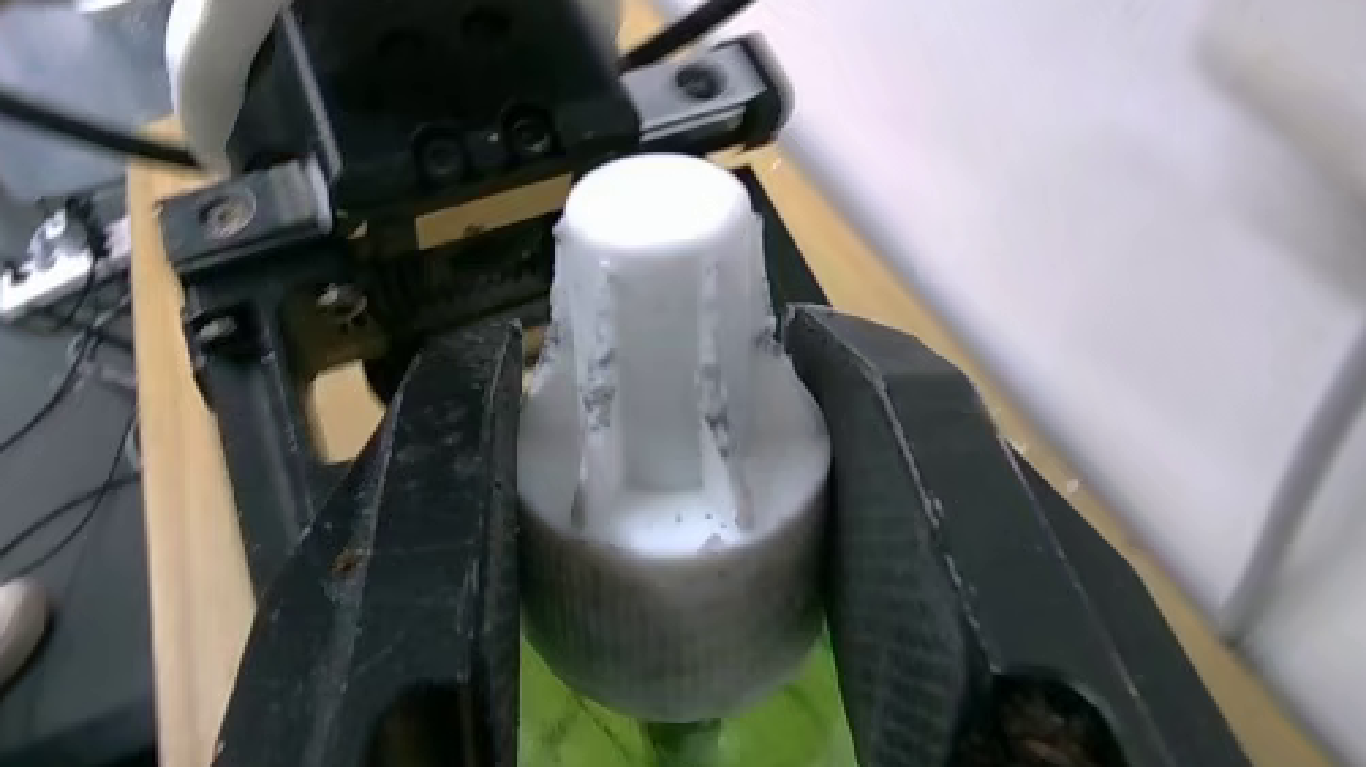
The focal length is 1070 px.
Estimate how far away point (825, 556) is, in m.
0.083
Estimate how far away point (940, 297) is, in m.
0.428
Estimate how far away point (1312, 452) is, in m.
0.260
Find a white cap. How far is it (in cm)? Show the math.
Location: (670, 431)
Edge pixels: (673, 156), (673, 722)
Size in pixels = 722 - 156 = 566 px
Real size ≈ 4.4 cm
Distance from the camera = focal length · real size / size in pixels = 1070 · 4.4 / 566 = 8.3 cm
